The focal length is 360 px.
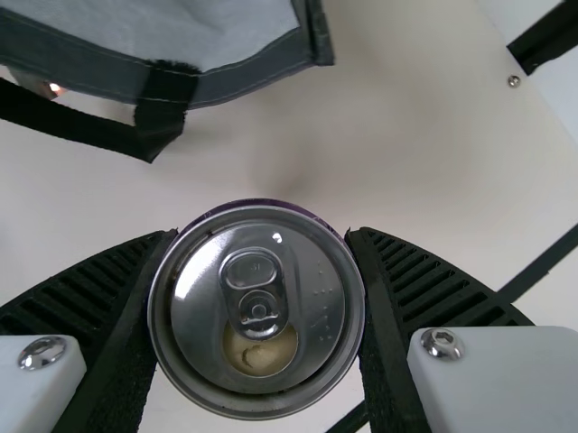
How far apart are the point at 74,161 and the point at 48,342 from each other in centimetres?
29.2

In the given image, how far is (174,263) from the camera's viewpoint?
91 millimetres

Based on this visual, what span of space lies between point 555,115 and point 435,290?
403 mm

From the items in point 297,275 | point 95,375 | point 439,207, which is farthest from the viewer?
point 439,207

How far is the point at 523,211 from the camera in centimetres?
35.9

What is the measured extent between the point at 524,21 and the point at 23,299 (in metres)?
0.450

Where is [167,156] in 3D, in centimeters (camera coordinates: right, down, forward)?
(-11.0, -5.4, 32.0)

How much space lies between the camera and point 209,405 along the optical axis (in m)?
0.087

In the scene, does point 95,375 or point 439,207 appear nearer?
point 95,375

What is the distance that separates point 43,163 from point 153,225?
10.9 cm

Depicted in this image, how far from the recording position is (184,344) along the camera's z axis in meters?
0.089

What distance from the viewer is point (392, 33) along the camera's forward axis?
14.18 inches

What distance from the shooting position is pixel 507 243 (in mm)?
353

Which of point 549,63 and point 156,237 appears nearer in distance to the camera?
point 156,237

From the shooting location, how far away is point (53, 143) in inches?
12.12

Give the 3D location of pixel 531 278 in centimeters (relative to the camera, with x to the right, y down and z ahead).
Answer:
(24.3, 6.3, 35.3)

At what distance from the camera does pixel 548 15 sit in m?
0.327

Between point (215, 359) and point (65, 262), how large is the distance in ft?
0.894

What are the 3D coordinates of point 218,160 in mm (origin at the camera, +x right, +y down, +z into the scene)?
(-65, -51, 325)

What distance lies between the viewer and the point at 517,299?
13.77 inches

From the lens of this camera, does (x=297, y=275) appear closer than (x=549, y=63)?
Yes

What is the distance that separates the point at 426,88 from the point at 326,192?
152 mm

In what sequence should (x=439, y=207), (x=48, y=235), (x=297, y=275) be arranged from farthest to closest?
1. (x=439, y=207)
2. (x=48, y=235)
3. (x=297, y=275)
